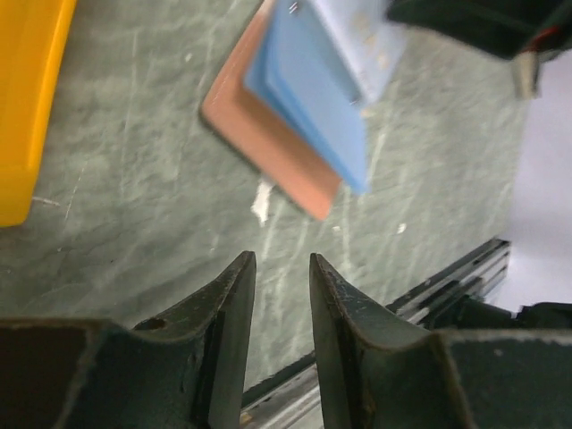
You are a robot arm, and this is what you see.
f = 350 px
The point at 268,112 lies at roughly 177 mm from the camera.
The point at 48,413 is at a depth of 27 mm.
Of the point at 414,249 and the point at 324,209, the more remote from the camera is the point at 414,249.
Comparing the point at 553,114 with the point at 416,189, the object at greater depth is the point at 553,114.
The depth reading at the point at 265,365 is 220 mm.
